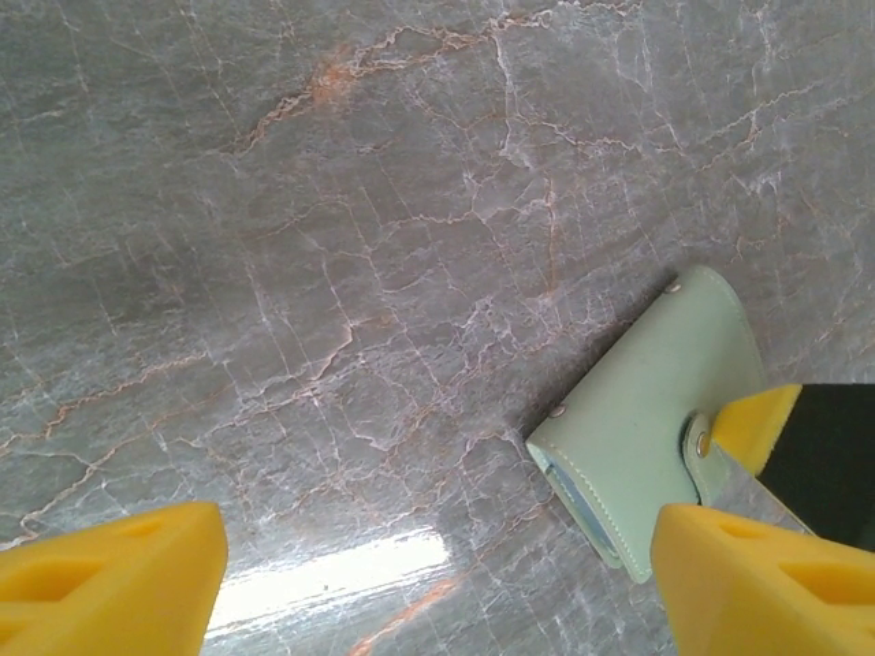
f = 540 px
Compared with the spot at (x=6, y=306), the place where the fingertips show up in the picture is lower.
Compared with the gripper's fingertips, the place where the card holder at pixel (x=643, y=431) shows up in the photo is higher.
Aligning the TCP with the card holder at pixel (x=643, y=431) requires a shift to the right.
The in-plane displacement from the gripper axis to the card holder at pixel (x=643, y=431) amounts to 7.4 cm to the right and 4.5 cm down.
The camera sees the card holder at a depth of 19.3 cm.
